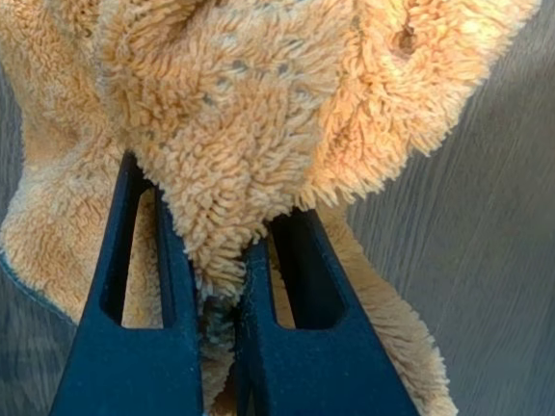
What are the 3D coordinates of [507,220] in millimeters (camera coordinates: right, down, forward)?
(155, 7, 474)

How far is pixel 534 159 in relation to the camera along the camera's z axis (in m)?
0.45

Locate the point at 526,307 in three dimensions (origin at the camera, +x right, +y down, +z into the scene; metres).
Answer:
(0.182, 0.074, 0.521)

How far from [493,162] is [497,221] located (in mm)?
49

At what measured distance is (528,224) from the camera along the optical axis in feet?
1.57

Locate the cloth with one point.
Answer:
(266, 21)

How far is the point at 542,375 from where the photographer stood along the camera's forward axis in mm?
560

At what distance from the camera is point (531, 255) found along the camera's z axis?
494mm

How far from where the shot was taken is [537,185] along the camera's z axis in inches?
18.20

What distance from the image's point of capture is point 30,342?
488 millimetres

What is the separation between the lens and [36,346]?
49.0 centimetres

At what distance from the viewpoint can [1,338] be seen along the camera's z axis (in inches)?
19.00
